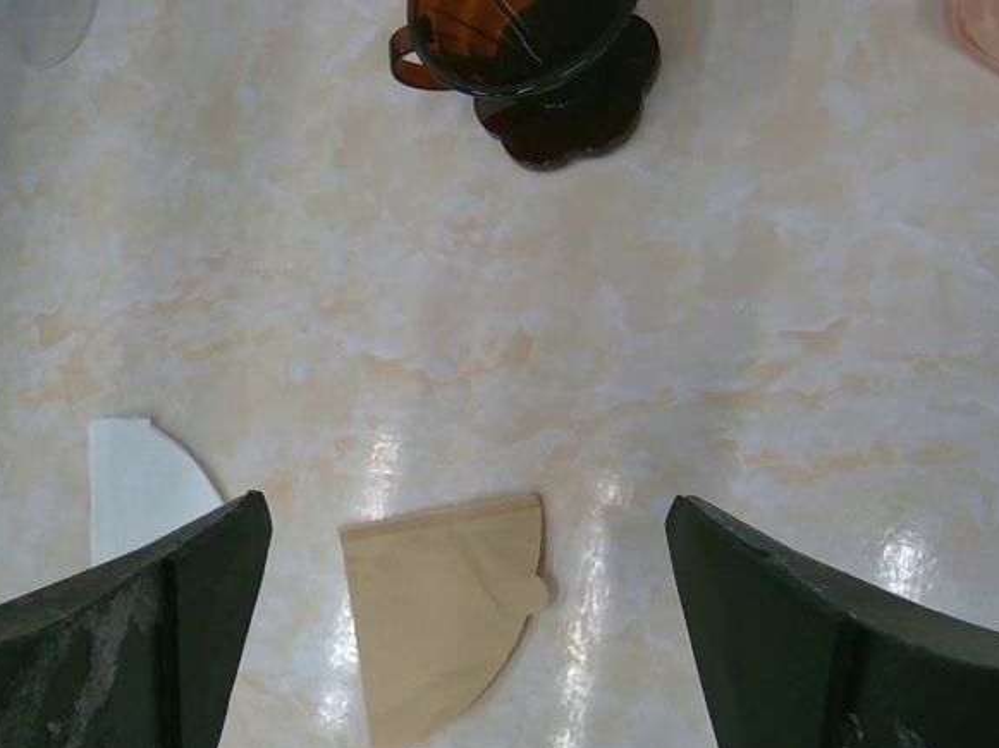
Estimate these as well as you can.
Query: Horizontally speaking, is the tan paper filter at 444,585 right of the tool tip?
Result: no
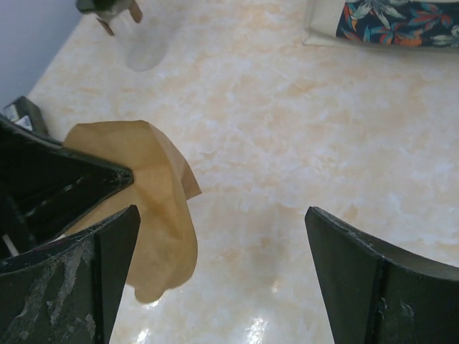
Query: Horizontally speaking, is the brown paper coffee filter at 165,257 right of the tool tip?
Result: no
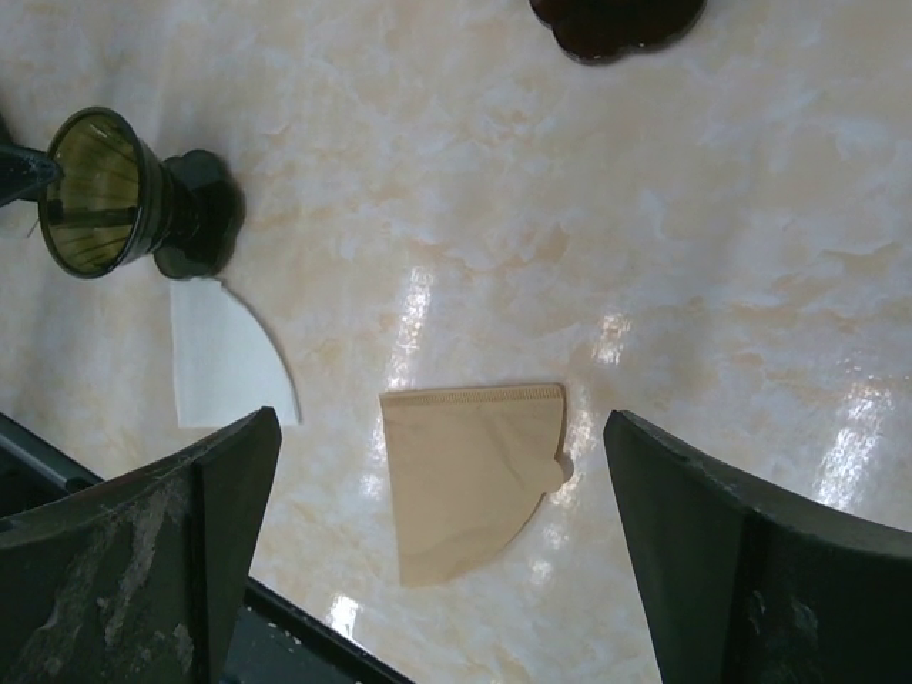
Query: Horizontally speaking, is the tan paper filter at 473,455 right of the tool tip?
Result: yes
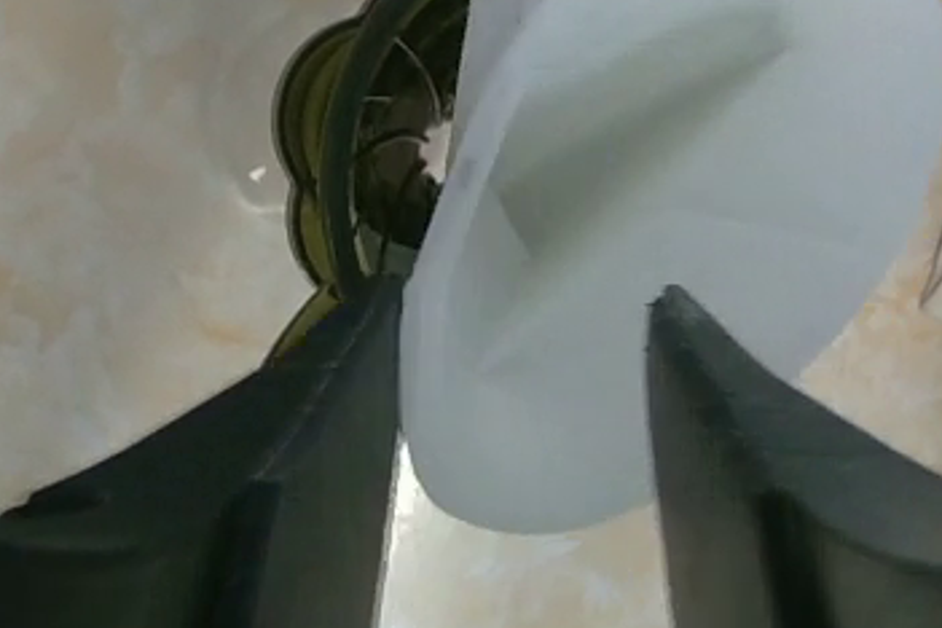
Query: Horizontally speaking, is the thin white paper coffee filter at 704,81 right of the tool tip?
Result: yes
